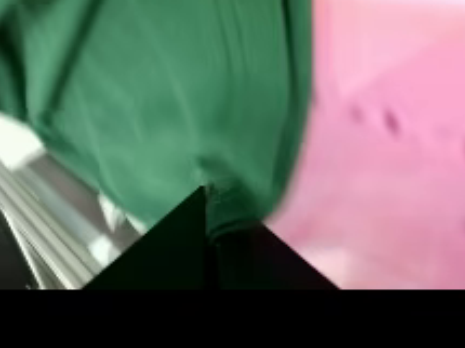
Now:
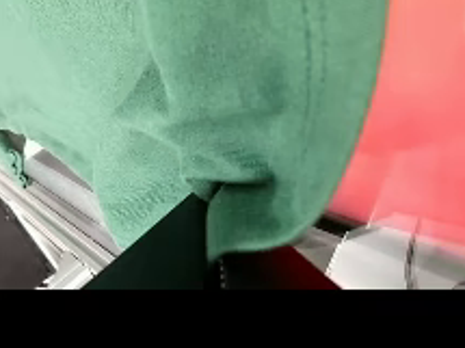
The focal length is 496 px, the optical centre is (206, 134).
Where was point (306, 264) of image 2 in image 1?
on the gripper
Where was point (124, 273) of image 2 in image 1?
on the gripper
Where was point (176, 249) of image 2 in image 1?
on the gripper
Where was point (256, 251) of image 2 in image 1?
on the gripper
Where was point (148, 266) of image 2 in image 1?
on the gripper
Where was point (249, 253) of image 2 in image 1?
on the gripper
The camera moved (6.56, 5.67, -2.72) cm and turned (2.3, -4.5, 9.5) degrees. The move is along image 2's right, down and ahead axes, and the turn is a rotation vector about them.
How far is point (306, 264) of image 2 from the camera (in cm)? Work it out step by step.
Same point in image 1: it moves with the camera, so can't triangulate
Depth ≈ 11.1 cm
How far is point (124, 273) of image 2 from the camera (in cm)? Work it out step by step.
Same point in image 1: it moves with the camera, so can't triangulate
Depth ≈ 10.4 cm
